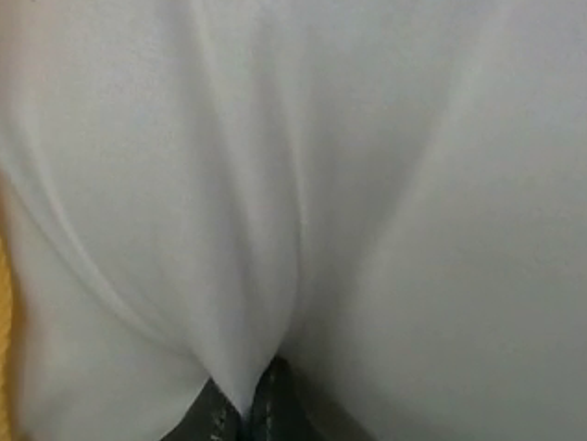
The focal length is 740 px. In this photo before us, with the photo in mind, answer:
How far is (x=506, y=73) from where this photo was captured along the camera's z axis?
0.122 meters

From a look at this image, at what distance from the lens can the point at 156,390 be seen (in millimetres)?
154

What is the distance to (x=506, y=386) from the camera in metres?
0.118

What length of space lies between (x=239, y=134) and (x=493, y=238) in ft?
0.180

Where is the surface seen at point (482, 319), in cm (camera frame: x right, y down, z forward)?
(3.1, 1.7, 12.1)

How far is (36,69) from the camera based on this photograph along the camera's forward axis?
0.185 m

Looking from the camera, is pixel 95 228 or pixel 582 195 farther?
pixel 95 228

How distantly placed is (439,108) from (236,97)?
0.043m

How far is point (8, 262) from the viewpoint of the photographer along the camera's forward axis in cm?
17.6

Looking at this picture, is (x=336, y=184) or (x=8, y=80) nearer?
(x=336, y=184)

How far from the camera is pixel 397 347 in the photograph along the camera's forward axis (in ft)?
0.422

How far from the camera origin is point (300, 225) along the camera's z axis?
0.141 m

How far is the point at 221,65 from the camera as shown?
0.499ft

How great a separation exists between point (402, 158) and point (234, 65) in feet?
0.138

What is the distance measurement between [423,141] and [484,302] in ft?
0.098

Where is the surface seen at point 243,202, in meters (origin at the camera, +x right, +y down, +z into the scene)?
(-0.010, -0.003, 0.144)

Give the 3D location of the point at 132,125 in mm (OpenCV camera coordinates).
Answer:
(-35, -21, 161)

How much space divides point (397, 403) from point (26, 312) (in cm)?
9.0

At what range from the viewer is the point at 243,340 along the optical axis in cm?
13.8

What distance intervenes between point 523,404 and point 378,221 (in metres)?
0.040
